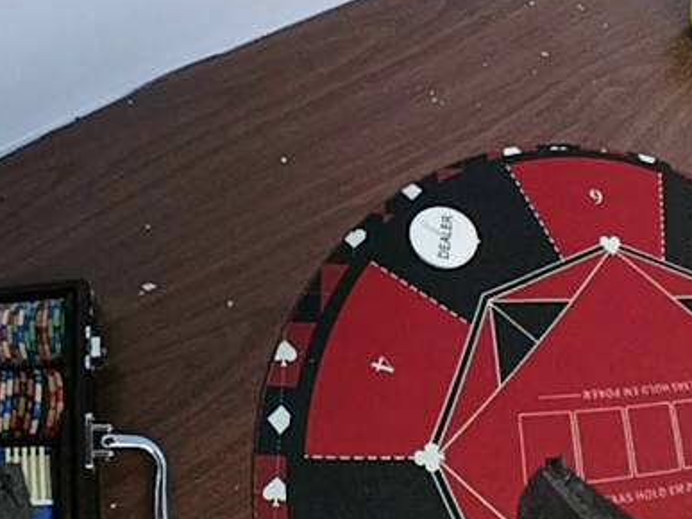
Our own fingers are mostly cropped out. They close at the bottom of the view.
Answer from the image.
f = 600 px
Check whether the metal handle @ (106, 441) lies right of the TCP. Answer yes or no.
no
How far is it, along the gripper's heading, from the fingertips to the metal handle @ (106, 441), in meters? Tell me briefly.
0.152 meters along the approach axis.
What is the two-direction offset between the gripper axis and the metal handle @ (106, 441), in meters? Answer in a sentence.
The gripper should go 0.091 meters to the left and 0.157 meters down.
